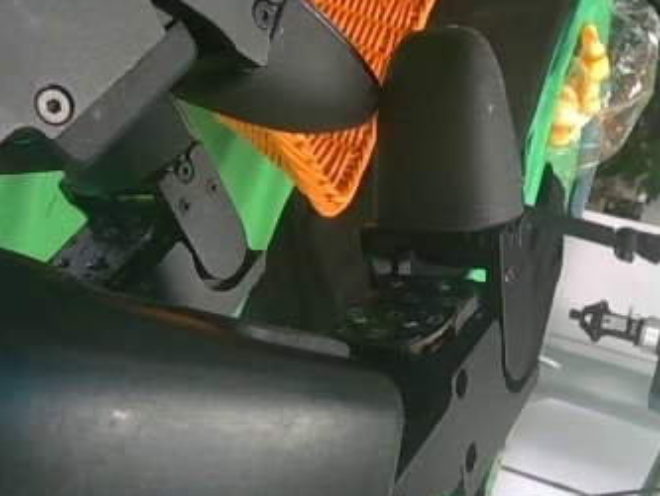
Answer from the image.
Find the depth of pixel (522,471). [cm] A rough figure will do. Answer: 187 cm
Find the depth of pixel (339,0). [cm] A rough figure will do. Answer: 53 cm
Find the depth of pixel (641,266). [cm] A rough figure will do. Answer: 191 cm
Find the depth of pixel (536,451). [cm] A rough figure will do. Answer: 188 cm
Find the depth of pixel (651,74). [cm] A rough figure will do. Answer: 109 cm
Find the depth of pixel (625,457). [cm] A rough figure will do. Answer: 183 cm
